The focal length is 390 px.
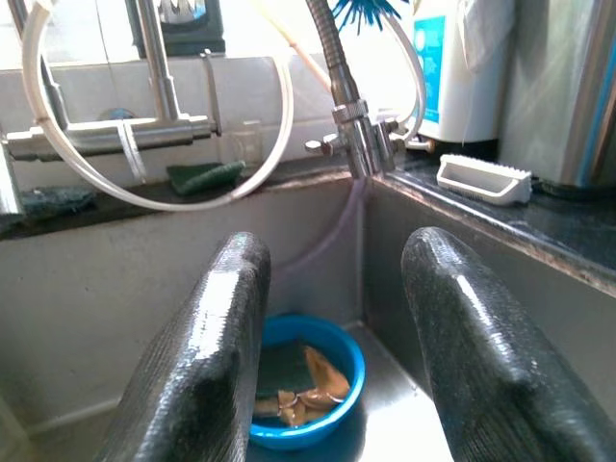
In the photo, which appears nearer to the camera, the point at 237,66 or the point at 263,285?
the point at 263,285

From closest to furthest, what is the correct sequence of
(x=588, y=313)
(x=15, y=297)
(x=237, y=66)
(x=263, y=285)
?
(x=263, y=285) < (x=588, y=313) < (x=15, y=297) < (x=237, y=66)

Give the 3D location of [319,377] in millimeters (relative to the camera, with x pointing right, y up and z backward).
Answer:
(5, -157, -403)

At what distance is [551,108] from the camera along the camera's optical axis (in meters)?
0.314

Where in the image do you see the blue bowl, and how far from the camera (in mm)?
[306, 378], 404 mm

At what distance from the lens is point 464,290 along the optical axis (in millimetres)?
70

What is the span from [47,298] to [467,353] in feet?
1.297

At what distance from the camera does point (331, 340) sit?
0.429 meters

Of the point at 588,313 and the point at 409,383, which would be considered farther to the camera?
the point at 409,383

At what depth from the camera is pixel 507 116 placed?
0.359 meters

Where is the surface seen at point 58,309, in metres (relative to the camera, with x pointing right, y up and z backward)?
(-0.238, -0.078, -0.359)

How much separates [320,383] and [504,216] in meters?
0.239

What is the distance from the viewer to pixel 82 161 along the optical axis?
0.327 m

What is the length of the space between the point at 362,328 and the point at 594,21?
378mm

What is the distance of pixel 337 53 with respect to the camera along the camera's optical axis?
260 mm

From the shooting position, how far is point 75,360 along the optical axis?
1.247 ft

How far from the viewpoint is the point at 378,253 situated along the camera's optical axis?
439mm

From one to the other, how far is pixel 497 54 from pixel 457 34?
3.9 cm
